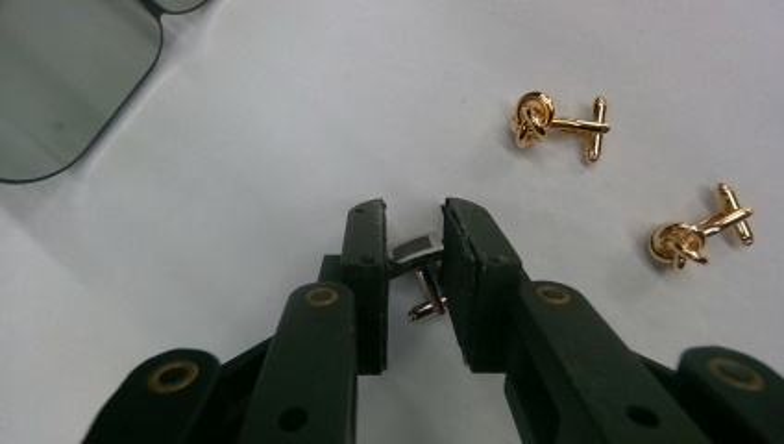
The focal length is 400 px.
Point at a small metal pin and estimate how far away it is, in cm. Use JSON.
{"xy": [535, 119], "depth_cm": 10.3}
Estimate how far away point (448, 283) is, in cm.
8.7
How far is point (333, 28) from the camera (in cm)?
11.8
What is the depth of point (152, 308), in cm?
11.4
